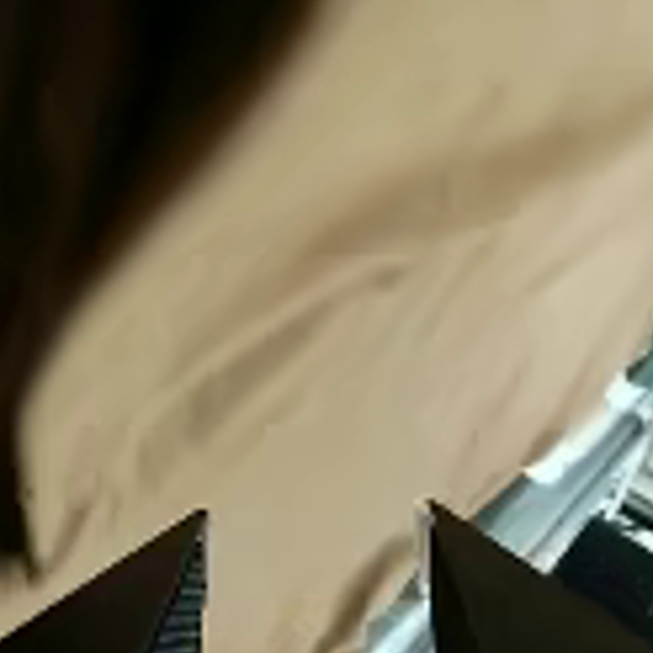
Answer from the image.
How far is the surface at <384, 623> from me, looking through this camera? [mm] 613 millimeters.
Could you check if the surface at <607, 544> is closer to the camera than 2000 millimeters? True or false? True.
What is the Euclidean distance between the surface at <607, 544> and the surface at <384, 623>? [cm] 32.4 centimeters.
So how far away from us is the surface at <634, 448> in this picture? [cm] 100.1 centimeters.
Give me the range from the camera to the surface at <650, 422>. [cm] 104.9 centimeters.
